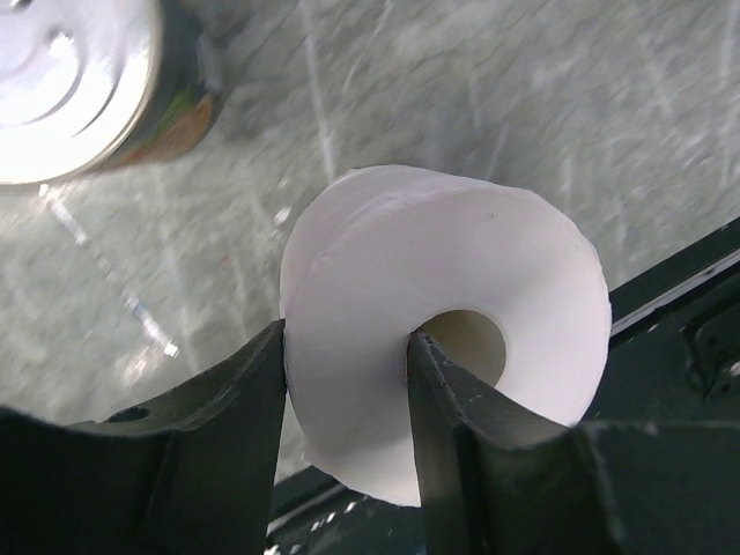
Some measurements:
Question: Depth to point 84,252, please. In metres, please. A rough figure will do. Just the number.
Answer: 0.21

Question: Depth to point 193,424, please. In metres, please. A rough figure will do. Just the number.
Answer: 0.07

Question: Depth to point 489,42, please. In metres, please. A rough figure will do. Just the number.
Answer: 0.21

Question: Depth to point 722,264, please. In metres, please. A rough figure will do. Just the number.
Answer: 0.28

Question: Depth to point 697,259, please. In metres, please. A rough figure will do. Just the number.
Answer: 0.27

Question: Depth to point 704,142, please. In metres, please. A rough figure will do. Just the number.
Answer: 0.25

